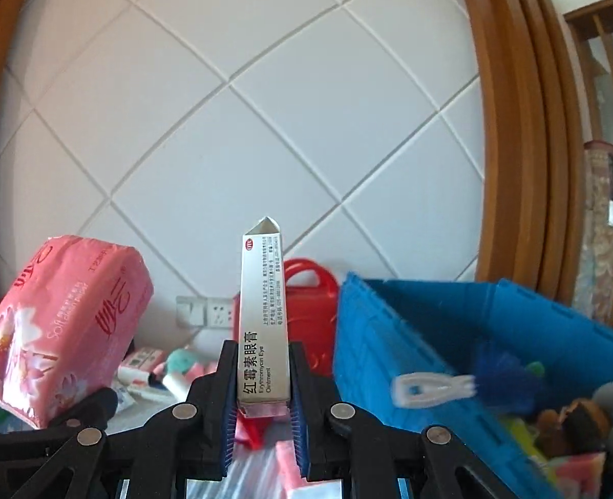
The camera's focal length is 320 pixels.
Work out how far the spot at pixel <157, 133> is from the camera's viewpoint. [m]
Looks like 0.689m.

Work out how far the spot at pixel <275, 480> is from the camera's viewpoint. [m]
Looks like 0.412m.

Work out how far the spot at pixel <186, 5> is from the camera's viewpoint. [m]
Looks like 0.639m.

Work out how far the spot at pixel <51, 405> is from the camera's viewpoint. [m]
Looks like 0.089m.

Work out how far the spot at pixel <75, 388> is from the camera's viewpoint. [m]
Looks like 0.103m.

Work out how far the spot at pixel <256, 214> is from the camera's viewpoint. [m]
Looks like 0.766m.

